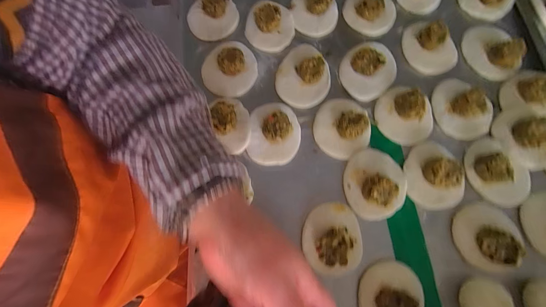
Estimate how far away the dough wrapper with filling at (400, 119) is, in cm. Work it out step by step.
Edge pixels: (403, 86), (403, 146)
Actual span ≈ 8.7 cm
Apparent span = 146 - 86 = 60 px
Focal length ≈ 260 px
Distance from the camera = focal length × actual span / apparent span = 260 × 8.7 / 60 = 37.7 cm
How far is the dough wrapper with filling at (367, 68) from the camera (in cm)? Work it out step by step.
Edge pixels: (367, 41), (367, 102)
Actual span ≈ 9.3 cm
Apparent span = 102 - 41 = 61 px
Distance from the camera = focal length × actual span / apparent span = 260 × 9.3 / 61 = 39.6 cm
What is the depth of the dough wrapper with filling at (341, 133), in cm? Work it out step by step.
Edge pixels: (341, 98), (341, 160)
Actual span ≈ 9.0 cm
Apparent span = 160 - 98 = 62 px
Distance from the camera = focal length × actual span / apparent span = 260 × 9.0 / 62 = 37.7 cm
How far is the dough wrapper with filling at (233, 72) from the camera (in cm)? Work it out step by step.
Edge pixels: (200, 71), (258, 71)
Actual span ≈ 8.8 cm
Apparent span = 258 - 200 = 58 px
Distance from the camera = focal length × actual span / apparent span = 260 × 8.8 / 58 = 39.4 cm
